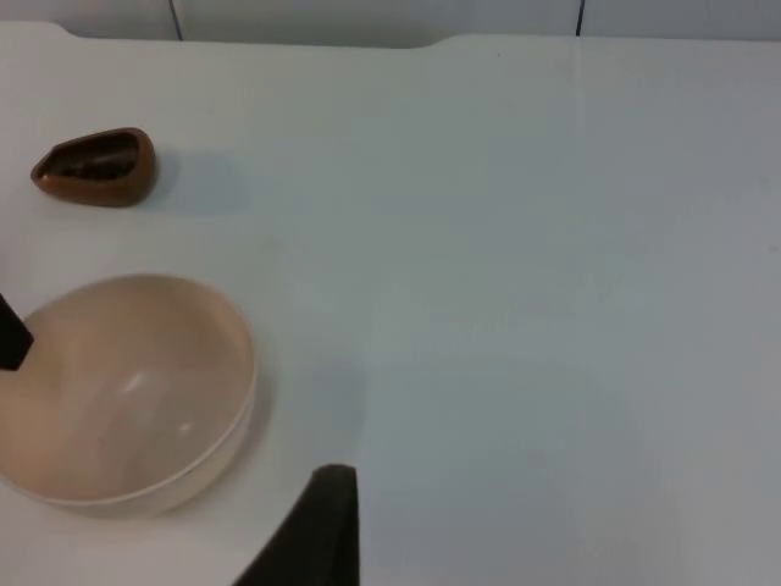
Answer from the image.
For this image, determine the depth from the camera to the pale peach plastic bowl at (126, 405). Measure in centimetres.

45.6 centimetres.

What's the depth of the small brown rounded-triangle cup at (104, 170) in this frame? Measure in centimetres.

It's about 59.5 centimetres away.

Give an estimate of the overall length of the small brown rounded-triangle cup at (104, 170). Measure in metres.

Approximately 0.094 metres.

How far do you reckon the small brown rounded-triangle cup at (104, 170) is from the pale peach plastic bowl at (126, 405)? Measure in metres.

I'd say 0.230 metres.

